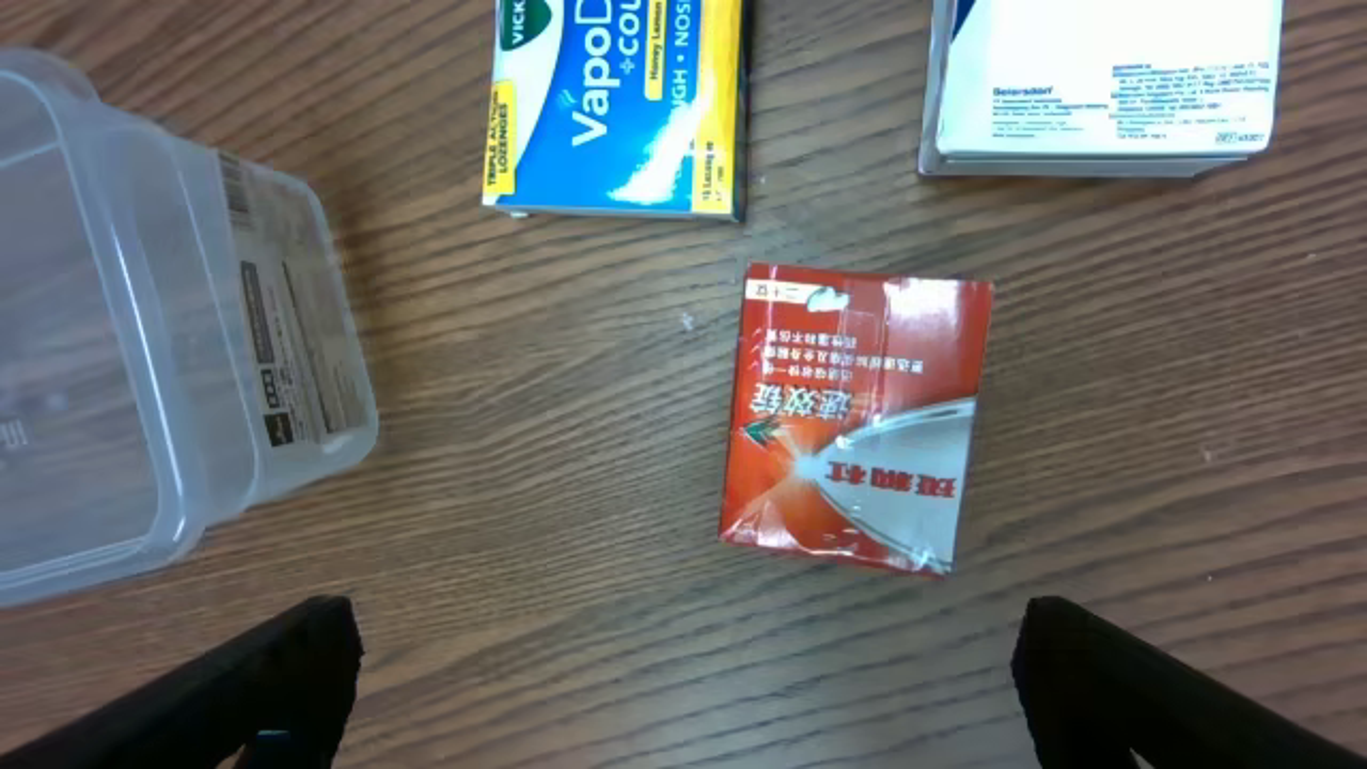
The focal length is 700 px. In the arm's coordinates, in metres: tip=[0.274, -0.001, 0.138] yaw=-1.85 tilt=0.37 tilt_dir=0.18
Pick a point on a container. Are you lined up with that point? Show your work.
Container: at (186, 398)
Where the gripper would land: (744, 459)
Error right in the image ≈ -0.132 m
Error up in the image ≈ 0.021 m
Image right, in the arm's axes = (cos(yaw), sin(yaw)) = (cos(-1.85), sin(-1.85)) = (-0.276, -0.961)
Image up, in the arm's axes = (-sin(yaw), cos(yaw)) = (0.961, -0.276)
Move = error right · image right + error up · image up = -0.132 · (-0.276, -0.961) + 0.021 · (0.961, -0.276) = (0.057, 0.121) m
Goal = tip + move = (0.274, -0.001) + (0.057, 0.121) = (0.331, 0.120) m
Distance to move = √(0.057² + 0.121²) = 0.134 m
Lined up (within 0.02 m)? 0.134 ≥ 0.02, so no
